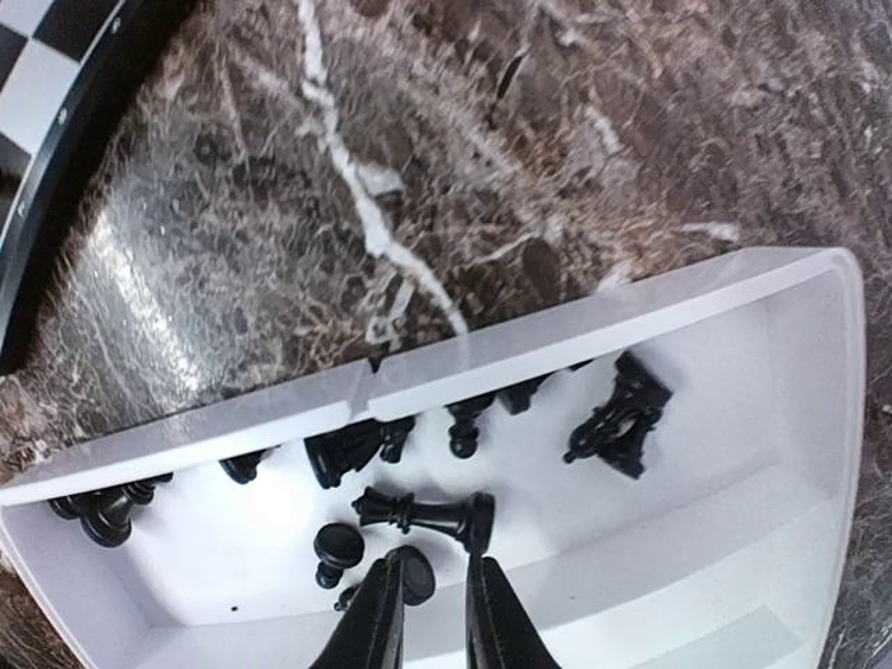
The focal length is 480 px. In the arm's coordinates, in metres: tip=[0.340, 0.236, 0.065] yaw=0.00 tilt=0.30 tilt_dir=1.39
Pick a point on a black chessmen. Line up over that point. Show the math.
Black chessmen: at (466, 521)
Going straight down, the gripper lands at: (428, 495)
Error right in the picture ≈ 0.010 m
Error up in the picture ≈ -0.005 m
Picture right, in the arm's axes = (cos(yaw), sin(yaw)) = (cos(0.00), sin(0.00)) = (1.000, 0.000)
Picture up, in the arm's axes = (-sin(yaw), cos(yaw)) = (0.000, 1.000)
Move = error right × picture right + error up × picture up = 0.010 × (1.000, 0.000) + (-0.005) × (0.000, 1.000) = (0.010, -0.005) m
Goal = tip + move = (0.340, 0.236) + (0.010, -0.005) = (0.350, 0.231) m
Length of the move = √(0.010² + (-0.005)²) = 0.011 m
Lined up before the move (within 0.02 m)? 0.011 < 0.02, so yes
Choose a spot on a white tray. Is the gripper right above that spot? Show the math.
White tray: at (704, 563)
Going straight down, the gripper lands at: (428, 495)
Error right in the picture ≈ 0.081 m
Error up in the picture ≈ -0.020 m
Picture right, in the arm's axes = (cos(yaw), sin(yaw)) = (cos(0.00), sin(0.00)) = (1.000, 0.000)
Picture up, in the arm's axes = (-sin(yaw), cos(yaw)) = (0.000, 1.000)
Move = error right × picture right + error up × picture up = 0.081 × (1.000, 0.000) + (-0.020) × (0.000, 1.000) = (0.081, -0.020) m
Goal = tip + move = (0.340, 0.236) + (0.081, -0.020) = (0.421, 0.216) m
Length of the move = √(0.081² + (-0.020)²) = 0.083 m
Lined up (within 0.02 m)? 0.083 ≥ 0.02, so no
